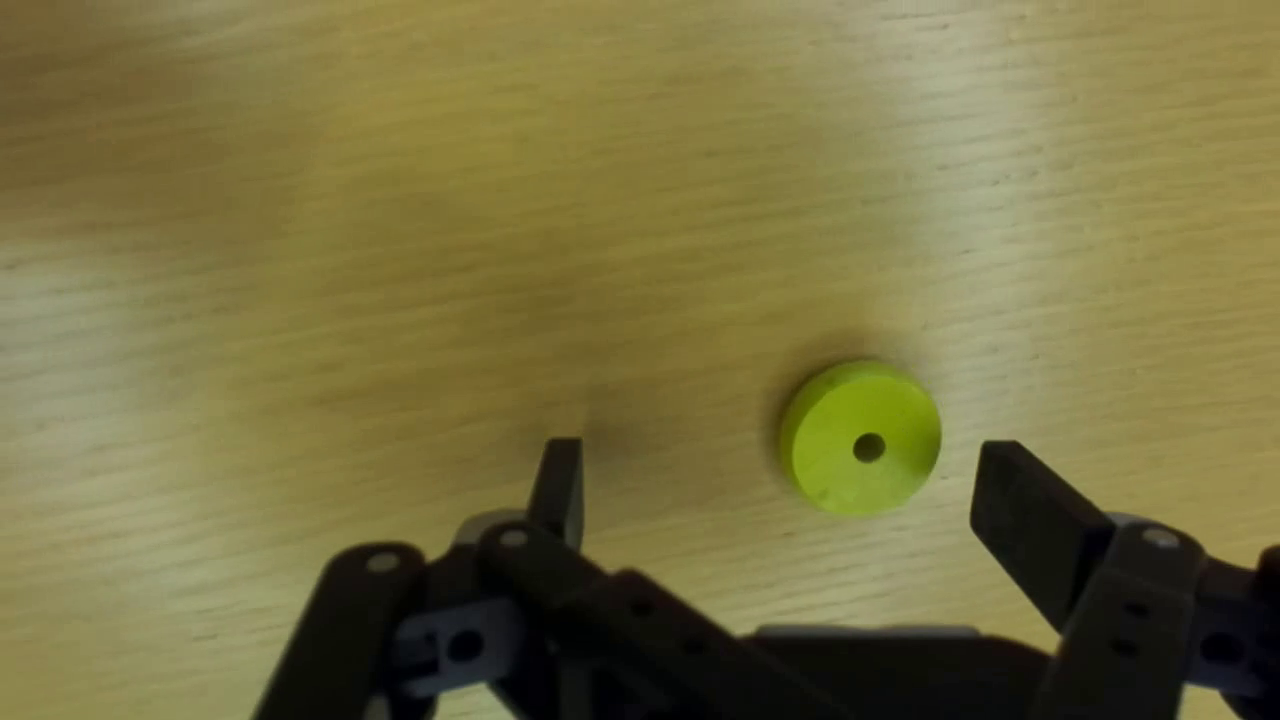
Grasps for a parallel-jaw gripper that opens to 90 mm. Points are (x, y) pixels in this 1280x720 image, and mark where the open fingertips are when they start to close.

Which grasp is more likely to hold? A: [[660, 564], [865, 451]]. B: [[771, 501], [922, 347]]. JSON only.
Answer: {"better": "B", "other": "finger_hits_object"}

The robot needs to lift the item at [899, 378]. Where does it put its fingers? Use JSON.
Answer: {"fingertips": [[762, 515], [948, 348]]}

